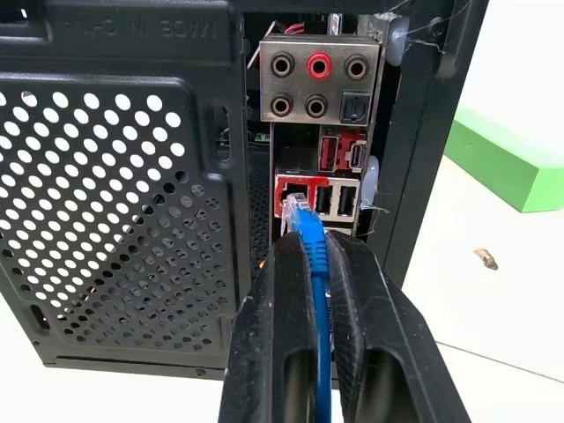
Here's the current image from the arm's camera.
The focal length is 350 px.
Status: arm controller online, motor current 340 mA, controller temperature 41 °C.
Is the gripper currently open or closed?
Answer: Closed around the connector.
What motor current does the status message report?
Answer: The reported motor current is 340 mA.
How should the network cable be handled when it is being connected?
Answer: Hold the cable by its connector, align it squarely with the socket and push gently until it clicks.
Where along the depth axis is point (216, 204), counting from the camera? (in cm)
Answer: Approximately 12.4 centimetres.
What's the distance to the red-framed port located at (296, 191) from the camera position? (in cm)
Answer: Approximately 12.6 centimetres.
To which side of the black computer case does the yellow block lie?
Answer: The block is green rather than yellow, and it lies to the right of the case.
